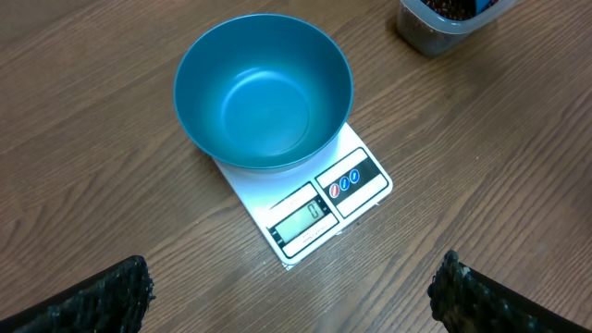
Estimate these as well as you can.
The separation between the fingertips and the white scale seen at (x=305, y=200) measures 23.2 centimeters.
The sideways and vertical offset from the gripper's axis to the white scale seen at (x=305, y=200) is 1.0 centimeters to the right and 10.4 centimeters down.
